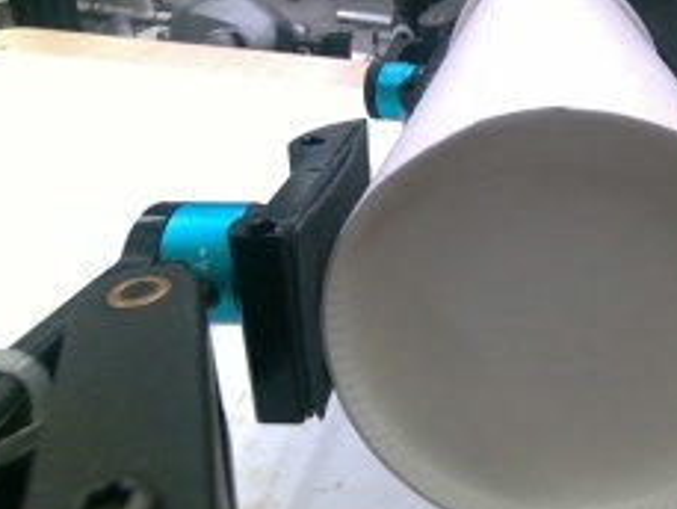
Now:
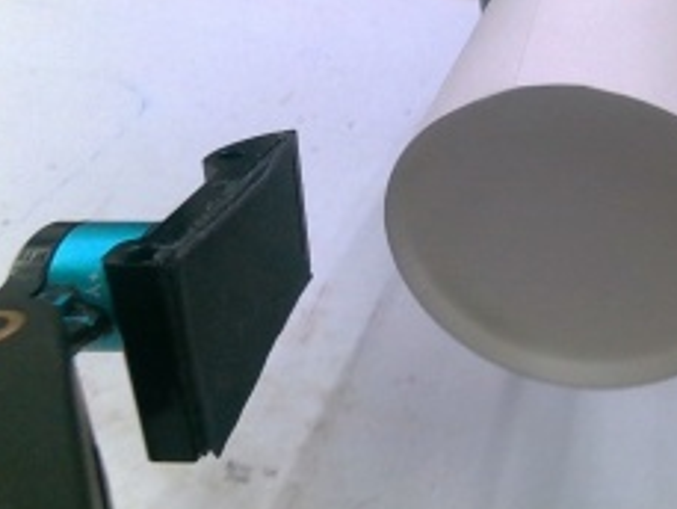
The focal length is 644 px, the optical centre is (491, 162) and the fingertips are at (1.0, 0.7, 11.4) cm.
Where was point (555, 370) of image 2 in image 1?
[452, 398]
